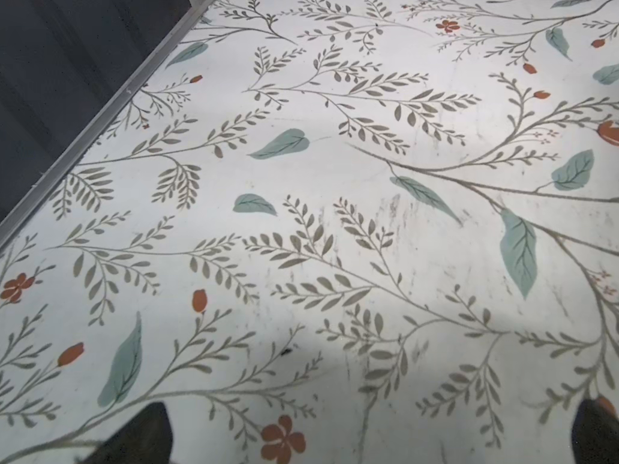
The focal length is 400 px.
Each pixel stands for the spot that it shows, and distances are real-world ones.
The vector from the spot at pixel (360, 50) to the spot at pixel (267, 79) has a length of 6 centimetres.
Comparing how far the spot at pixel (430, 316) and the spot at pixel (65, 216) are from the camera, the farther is the spot at pixel (65, 216).
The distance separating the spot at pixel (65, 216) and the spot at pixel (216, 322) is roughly 10 centimetres.
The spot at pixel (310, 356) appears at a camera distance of 16 centimetres.
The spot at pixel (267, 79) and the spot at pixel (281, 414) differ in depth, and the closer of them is the spot at pixel (281, 414).
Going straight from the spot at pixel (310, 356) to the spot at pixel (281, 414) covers 2 centimetres.
